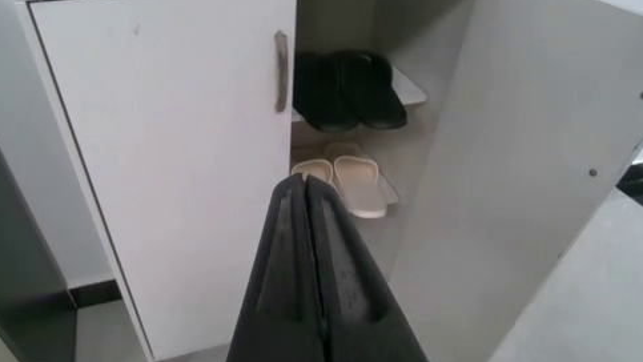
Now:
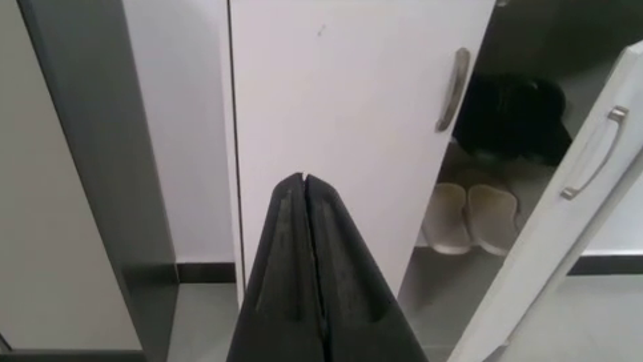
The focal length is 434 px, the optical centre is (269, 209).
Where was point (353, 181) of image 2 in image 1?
[209, 173]
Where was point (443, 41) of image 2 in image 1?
[258, 26]
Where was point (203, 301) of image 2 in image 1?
[104, 323]
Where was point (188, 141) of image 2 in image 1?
[52, 161]
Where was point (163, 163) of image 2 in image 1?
[29, 187]
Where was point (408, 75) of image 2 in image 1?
[233, 63]
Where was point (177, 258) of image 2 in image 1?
[69, 284]
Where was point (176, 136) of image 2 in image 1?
[37, 157]
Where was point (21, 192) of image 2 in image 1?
out of view
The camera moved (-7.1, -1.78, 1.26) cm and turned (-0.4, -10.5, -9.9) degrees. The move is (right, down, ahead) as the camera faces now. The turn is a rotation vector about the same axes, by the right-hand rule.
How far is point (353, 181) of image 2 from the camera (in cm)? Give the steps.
Match in image 1: (209, 173)
Lens distortion: small
Without the rotation = (209, 173) rotated by (0.4, 10.5, 9.9) degrees = (296, 167)
Disparity in x = 296 - 353 = -57 px
Pixels from centre = 296 - 269 = 27 px
Depth = (focal length × move right - pixels from centre × move ahead) / disparity = (434 × (-7.1) - 27 × 1.26) / (-57) = (-3081.4 - 34.02) / (-57) = -3115.42 / (-57) = 54.7 cm
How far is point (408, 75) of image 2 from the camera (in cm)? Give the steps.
Match in image 1: (233, 63)
Lens distortion: small
Without the rotation = (233, 63) rotated by (0.4, 10.5, 9.9) degrees = (339, 61)
Disparity in x = 339 - 408 = -69 px
Pixels from centre = 339 - 269 = 70 px
Depth = (focal length × move right - pixels from centre × move ahead) / disparity = (434 × (-7.1) - 70 × 1.26) / (-69) = (-3081.4 - 88.2) / (-69) = -3169.6 / (-69) = 45.9 cm
